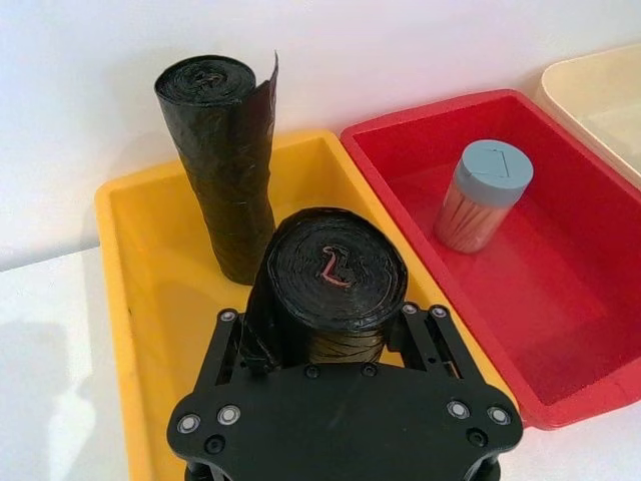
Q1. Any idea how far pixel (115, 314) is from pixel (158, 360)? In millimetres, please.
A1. 53 mm.

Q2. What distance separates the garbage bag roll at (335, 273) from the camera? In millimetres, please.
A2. 138 mm.

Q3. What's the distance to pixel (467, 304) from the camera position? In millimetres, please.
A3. 236 mm.

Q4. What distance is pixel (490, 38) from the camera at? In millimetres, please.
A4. 329 mm.

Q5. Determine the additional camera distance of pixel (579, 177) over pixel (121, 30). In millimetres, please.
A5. 104 mm.

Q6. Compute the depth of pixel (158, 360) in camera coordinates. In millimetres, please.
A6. 260 mm.

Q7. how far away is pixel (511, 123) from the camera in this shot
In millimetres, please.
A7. 383 mm.

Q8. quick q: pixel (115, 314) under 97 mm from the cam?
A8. No.

